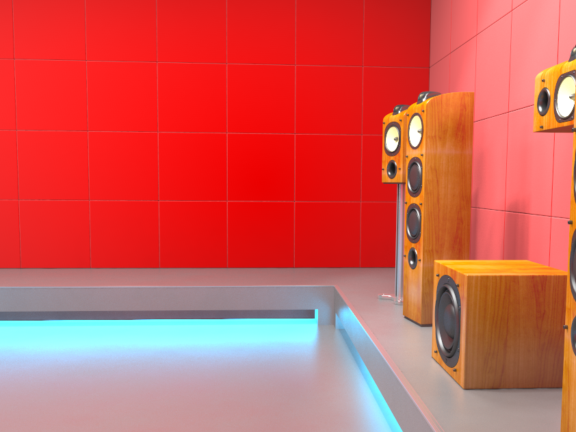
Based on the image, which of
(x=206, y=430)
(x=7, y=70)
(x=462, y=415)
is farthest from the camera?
(x=7, y=70)

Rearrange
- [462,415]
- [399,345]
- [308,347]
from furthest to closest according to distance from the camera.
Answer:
[308,347] > [399,345] > [462,415]

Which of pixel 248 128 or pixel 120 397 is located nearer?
pixel 120 397

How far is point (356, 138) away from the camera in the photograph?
14.8ft

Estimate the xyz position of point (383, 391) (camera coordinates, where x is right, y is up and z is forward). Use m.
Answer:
(0.35, -0.65, 2.21)

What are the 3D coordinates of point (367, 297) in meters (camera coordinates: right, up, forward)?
(0.44, -0.46, 3.37)

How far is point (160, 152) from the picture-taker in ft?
14.7

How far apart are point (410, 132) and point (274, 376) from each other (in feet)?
4.21

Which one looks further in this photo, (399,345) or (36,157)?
(36,157)

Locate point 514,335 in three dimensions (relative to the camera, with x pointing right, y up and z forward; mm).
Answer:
(700, -372, 1851)

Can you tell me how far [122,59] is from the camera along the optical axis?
4424 millimetres

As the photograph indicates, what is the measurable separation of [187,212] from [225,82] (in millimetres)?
989

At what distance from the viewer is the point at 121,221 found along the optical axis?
14.7 ft

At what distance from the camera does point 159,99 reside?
14.6 ft

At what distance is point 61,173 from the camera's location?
14.6ft

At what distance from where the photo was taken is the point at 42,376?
277 centimetres

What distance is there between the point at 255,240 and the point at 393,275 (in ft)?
3.48

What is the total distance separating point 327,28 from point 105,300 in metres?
2.47

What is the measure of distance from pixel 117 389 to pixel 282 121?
249cm

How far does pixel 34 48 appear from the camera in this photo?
4.40 m

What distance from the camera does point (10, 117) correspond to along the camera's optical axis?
4415mm

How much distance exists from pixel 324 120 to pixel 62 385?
267 centimetres

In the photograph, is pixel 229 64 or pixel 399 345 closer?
pixel 399 345
